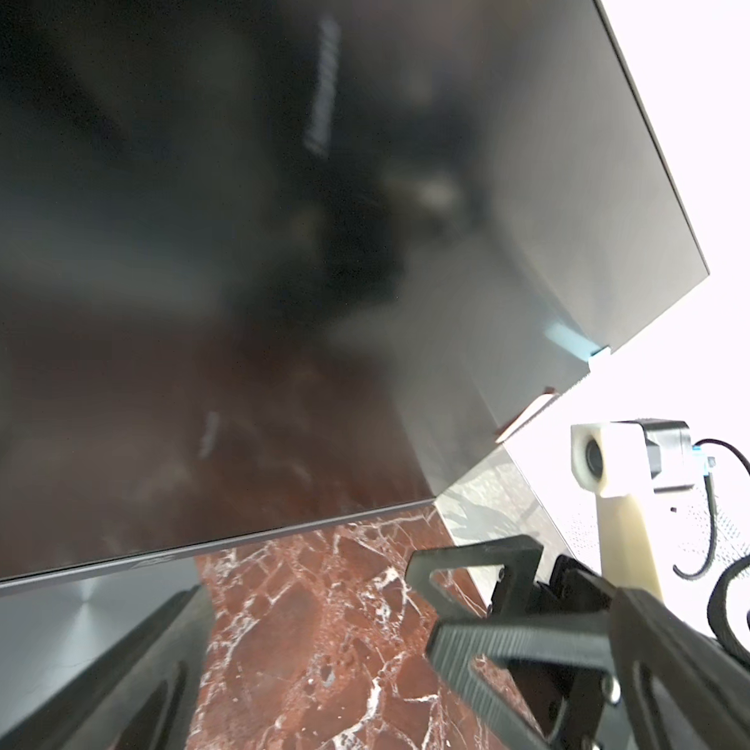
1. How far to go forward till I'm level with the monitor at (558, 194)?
13.7 cm.
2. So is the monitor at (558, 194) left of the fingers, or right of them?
Right.
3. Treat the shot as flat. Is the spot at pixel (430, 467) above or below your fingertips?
Above.
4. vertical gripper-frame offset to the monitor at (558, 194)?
7.0 cm up.
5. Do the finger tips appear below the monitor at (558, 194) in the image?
Yes.
